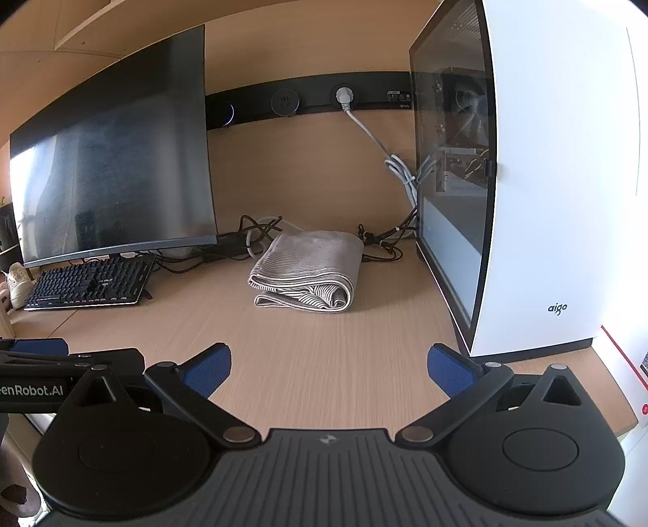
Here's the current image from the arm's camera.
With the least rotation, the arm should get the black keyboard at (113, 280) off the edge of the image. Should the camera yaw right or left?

right

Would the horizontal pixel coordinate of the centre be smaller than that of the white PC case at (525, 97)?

yes

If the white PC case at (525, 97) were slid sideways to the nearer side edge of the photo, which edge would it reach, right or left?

right

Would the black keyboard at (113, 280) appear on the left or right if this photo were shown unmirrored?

left

